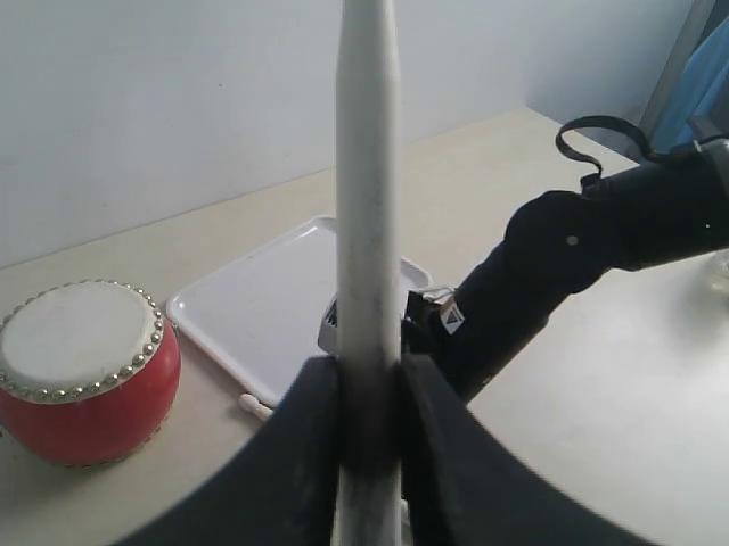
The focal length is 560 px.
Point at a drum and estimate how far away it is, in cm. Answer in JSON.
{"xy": [89, 353], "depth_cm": 42.0}
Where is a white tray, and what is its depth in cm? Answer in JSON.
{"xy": [254, 313], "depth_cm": 60.6}
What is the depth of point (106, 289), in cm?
47.2
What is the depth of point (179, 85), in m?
0.634
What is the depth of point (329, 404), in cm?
9.4
